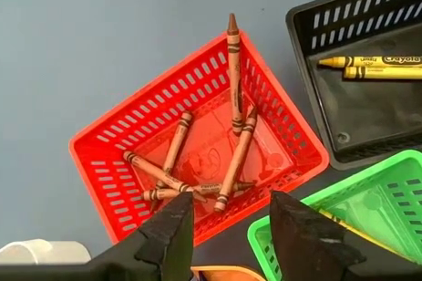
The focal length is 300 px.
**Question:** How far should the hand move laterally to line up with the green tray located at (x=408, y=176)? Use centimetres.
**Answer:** To line the gripper up with the green tray located at (x=408, y=176), it needs to move 11.6 centimetres to the right.

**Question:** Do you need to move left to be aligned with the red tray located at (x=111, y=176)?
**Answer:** Yes.

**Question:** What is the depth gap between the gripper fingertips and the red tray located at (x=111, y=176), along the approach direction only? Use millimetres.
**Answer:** Looking down the gripper's axis, the fingertips are behind the red tray located at (x=111, y=176) by 120 millimetres.

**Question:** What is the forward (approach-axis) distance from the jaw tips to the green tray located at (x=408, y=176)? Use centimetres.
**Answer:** Along the tool axis, the green tray located at (x=408, y=176) sits beyond the tool tip by 7.1 centimetres.

